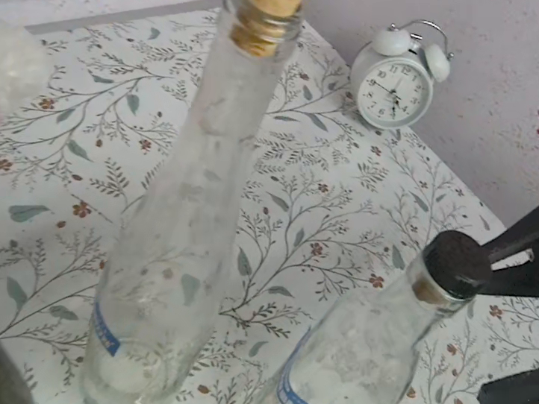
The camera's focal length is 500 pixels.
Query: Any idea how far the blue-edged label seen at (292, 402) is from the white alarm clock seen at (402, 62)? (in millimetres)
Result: 475mm
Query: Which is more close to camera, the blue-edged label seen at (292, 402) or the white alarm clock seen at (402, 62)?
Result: the blue-edged label
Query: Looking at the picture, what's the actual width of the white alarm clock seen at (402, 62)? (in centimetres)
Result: 13.0cm
